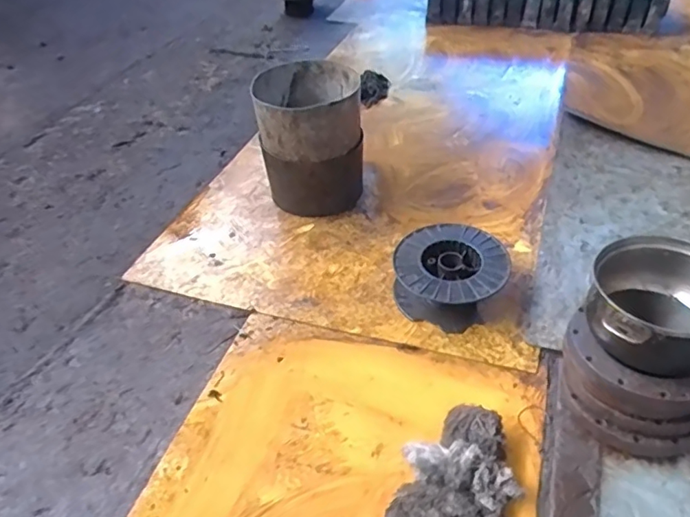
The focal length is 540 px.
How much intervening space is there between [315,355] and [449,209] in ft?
1.829

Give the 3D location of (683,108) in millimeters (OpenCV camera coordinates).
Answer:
(1113, -493, 1734)

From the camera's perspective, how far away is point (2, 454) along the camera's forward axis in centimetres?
113.3

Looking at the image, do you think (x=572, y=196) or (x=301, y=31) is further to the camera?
(x=301, y=31)

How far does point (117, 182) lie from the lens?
1941 mm

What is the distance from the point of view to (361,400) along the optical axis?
1050 mm

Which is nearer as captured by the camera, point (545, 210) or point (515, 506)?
point (515, 506)

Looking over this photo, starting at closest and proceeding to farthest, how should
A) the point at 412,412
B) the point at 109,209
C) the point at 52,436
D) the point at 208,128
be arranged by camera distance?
the point at 412,412
the point at 52,436
the point at 109,209
the point at 208,128

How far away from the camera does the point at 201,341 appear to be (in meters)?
1.232

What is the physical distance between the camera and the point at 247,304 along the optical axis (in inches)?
50.44

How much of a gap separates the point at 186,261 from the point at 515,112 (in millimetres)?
1162

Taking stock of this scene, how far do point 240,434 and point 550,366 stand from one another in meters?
0.610

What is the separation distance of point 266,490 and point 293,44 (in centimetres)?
202.9

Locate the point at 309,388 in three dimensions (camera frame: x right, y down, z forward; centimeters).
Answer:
(-6.9, 25.9, 108.7)

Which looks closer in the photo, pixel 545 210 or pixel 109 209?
pixel 545 210

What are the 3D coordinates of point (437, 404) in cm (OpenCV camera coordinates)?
(17.5, 27.5, 101.7)

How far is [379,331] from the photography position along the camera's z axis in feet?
3.825

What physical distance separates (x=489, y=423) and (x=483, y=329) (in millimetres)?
256

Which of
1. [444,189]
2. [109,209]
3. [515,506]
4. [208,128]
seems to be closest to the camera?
[515,506]

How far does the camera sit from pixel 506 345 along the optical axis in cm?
109.0

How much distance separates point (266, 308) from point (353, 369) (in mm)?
279

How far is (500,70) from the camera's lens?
2.032 meters

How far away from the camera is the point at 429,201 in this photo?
148.1 centimetres
